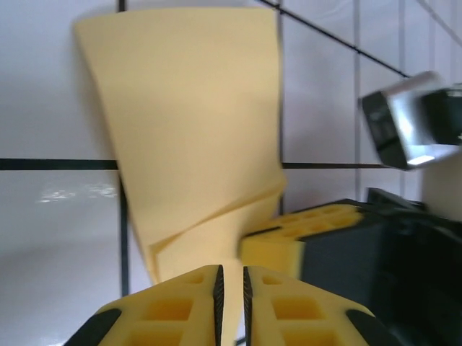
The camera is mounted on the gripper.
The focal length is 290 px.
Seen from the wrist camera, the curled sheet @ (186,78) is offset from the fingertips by 23 millimetres left.
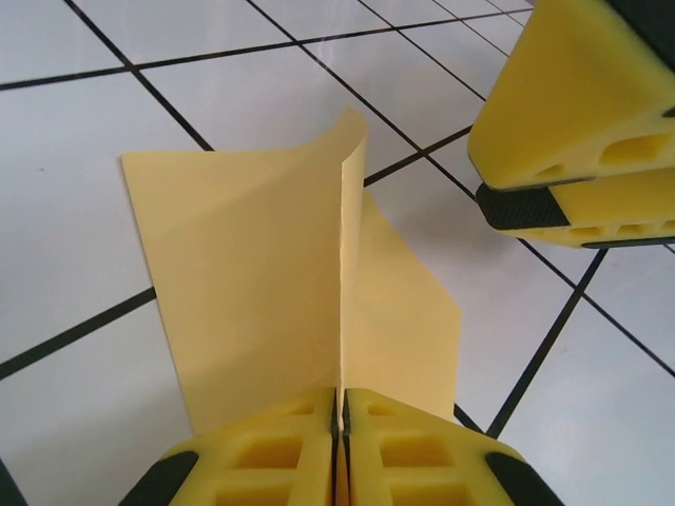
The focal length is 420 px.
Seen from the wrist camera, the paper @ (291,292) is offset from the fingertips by 16 millimetres left.
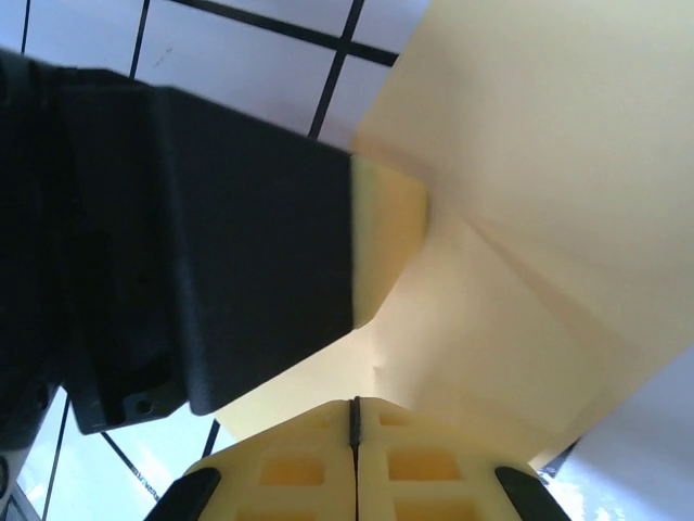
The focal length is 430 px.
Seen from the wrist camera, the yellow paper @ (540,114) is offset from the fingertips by 43 millimetres right.
